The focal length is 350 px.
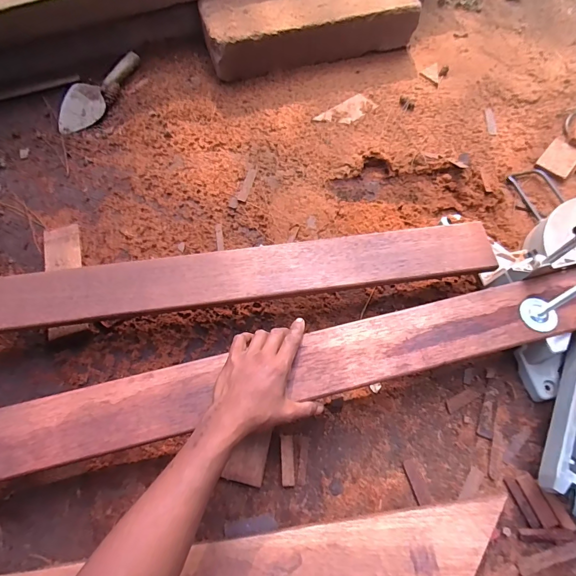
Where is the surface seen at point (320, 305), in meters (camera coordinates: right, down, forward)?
(0.057, 0.030, 0.611)

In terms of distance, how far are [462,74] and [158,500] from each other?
1.055 metres

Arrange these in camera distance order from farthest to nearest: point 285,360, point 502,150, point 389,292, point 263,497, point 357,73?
point 357,73, point 502,150, point 389,292, point 263,497, point 285,360

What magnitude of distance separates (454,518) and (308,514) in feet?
0.642

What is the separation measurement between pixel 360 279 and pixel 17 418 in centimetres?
50.2

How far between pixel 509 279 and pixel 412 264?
0.496 ft

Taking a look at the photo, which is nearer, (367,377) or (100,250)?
(367,377)

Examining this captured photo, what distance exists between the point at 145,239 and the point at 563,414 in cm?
72.1

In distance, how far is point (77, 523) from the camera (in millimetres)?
490

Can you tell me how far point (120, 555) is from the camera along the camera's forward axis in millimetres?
309

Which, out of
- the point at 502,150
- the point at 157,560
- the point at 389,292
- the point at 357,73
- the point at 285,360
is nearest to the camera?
the point at 157,560

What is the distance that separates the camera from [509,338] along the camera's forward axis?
1.604 feet

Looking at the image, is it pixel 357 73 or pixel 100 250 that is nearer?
pixel 100 250

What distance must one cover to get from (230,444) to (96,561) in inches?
5.84

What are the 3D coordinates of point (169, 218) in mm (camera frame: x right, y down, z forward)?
(-232, -135, 687)

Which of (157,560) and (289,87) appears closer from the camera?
(157,560)

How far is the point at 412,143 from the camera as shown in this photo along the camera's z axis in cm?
75.7

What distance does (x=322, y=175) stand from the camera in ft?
2.363

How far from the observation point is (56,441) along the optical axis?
44.7 centimetres

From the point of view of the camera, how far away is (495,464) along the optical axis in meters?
0.513

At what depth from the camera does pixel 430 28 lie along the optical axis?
0.935m

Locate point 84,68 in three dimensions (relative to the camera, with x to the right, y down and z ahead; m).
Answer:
(-0.505, -0.544, 0.870)

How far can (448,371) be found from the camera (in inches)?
22.26
